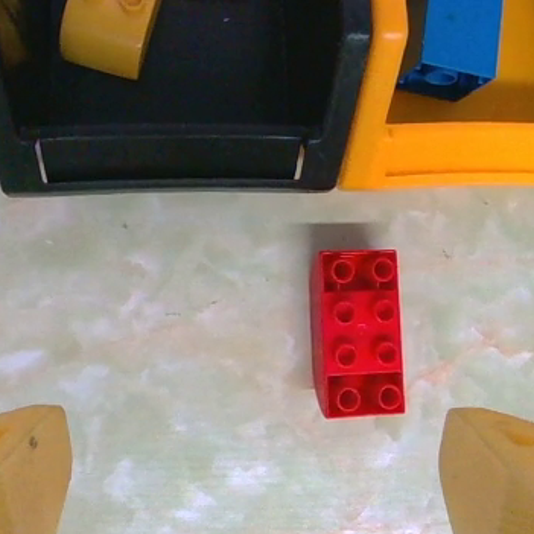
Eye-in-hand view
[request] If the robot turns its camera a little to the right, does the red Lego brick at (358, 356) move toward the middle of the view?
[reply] yes
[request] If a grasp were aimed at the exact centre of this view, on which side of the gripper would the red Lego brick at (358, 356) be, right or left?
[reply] right
